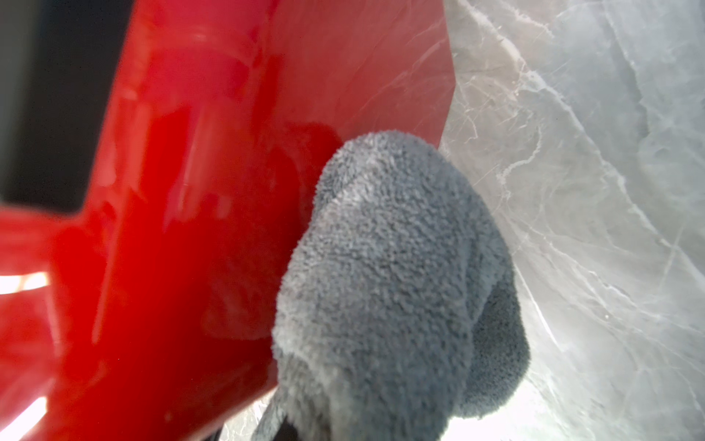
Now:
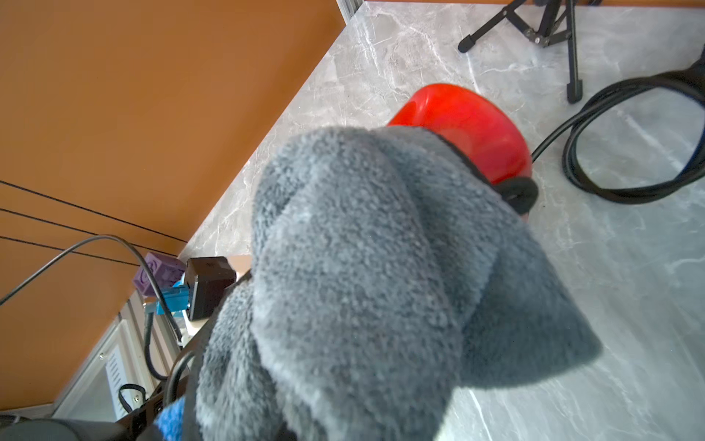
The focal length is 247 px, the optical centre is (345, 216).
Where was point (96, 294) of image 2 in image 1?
out of view
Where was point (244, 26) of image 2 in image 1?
out of view
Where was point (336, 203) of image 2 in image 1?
moved
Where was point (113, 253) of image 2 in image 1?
out of view
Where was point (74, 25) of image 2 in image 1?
out of view
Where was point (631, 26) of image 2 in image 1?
out of view
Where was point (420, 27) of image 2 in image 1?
out of view
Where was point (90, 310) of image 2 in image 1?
out of view
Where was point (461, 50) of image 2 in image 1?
out of view
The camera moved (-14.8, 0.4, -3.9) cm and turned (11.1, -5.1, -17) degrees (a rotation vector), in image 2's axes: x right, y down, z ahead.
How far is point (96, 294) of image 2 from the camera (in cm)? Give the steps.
In image 1: out of view, so can't triangulate
Estimated depth ~ 45.8 cm
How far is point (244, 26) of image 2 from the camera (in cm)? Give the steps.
In image 1: out of view, so can't triangulate
Estimated depth ~ 44.9 cm
